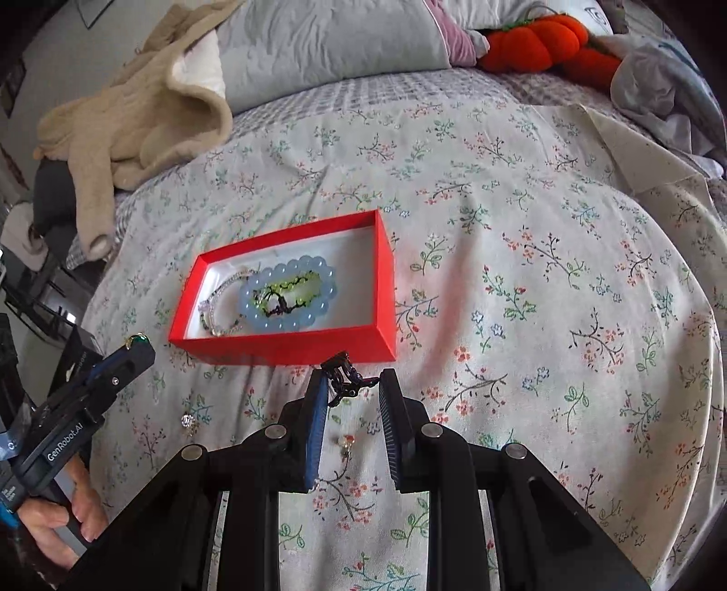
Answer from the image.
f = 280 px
Prompt: Range to the floral bedspread at pixel (545,318)? Answer in a sentence.
Response: In this image, the depth of the floral bedspread at pixel (545,318) is roughly 0.172 m.

Prompt: When you look at this picture and think about how far things are from the camera, which would you say is nearer, the point at (515,347) or the point at (507,139)? Answer in a sentence.
Response: The point at (515,347) and the point at (507,139) differ in depth, and the closer of them is the point at (515,347).

Prompt: How far away from the viewer does the red box at pixel (282,348) sit? Answer in a sentence.
Response: Looking through the camera, the red box at pixel (282,348) is about 0.179 m away.

Prompt: I'm wondering how far the floral bedspread at pixel (545,318) is from the red box at pixel (282,348). Answer in a sentence.
Response: The direct distance between the red box at pixel (282,348) and the floral bedspread at pixel (545,318) works out to 0.190 m.

Prompt: If I'm looking through this camera, how far away is the point at (178,448)? Answer in a sentence.
Response: From the viewpoint of this photo, the point at (178,448) is 0.199 m away.

